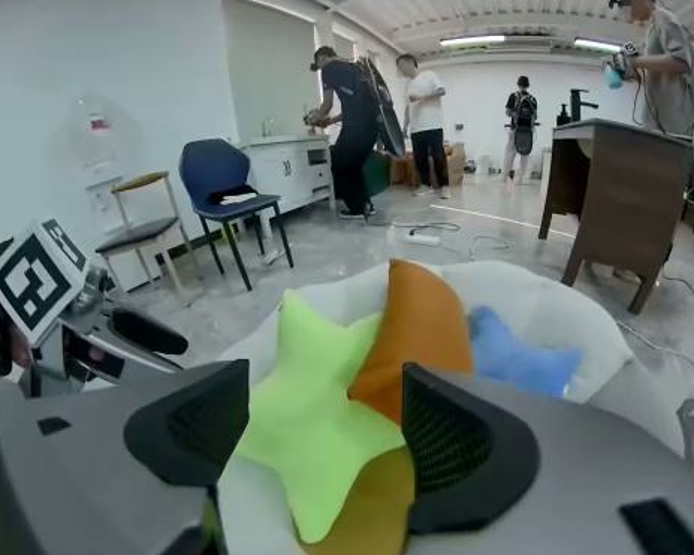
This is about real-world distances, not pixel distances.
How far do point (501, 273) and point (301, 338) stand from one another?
51.1cm

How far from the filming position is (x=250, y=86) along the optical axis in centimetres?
163.3

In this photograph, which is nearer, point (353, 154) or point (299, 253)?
point (299, 253)

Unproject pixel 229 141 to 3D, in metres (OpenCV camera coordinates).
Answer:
(-1.011, -1.177, 1.605)

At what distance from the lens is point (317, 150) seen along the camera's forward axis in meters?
1.954

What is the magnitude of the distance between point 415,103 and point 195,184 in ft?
7.555

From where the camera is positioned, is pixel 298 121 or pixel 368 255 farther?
pixel 298 121

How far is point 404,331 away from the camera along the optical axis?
0.294m

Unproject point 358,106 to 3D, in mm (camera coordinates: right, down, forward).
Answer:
(103, -1241, 1397)

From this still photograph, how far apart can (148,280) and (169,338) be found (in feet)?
4.556

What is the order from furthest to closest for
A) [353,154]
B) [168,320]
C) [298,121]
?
[298,121] → [353,154] → [168,320]

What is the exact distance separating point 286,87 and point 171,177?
1.687 metres

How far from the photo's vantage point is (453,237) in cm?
147.1

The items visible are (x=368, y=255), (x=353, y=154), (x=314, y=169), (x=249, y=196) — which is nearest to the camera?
(x=249, y=196)

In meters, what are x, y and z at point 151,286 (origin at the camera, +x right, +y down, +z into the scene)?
(-1.268, 0.084, 1.182)

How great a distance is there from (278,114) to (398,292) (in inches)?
99.79

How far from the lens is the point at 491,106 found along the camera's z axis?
3411 millimetres

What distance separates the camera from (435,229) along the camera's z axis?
5.293 ft

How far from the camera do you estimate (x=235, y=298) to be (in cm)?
104.6

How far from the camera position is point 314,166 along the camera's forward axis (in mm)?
1977

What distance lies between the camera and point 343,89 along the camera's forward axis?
132.9 centimetres

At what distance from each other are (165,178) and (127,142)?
2.230 feet
